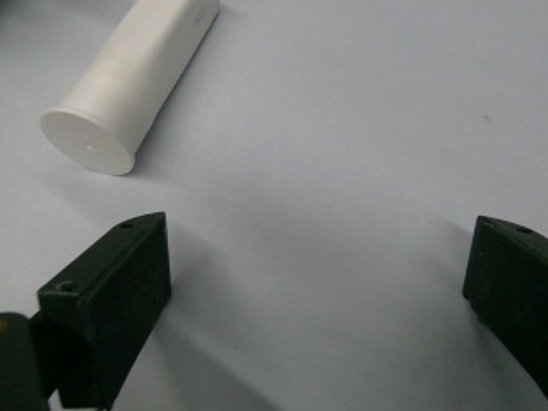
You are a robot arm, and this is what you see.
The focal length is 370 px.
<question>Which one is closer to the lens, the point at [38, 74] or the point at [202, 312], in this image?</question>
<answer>I'd say the point at [202, 312].</answer>
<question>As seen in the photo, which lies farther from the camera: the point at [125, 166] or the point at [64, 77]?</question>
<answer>The farther one is the point at [64, 77].</answer>
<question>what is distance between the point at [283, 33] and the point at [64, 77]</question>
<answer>Somewhere around 8.7 cm.</answer>
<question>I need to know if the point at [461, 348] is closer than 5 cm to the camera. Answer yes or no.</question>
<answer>no</answer>
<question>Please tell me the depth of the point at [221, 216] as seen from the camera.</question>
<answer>The camera is 11.2 cm from the point at [221, 216].</answer>
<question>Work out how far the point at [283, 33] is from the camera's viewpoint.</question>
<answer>The depth is 15.2 cm.</answer>
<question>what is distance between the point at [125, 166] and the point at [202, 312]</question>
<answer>Looks like 5.1 cm.</answer>
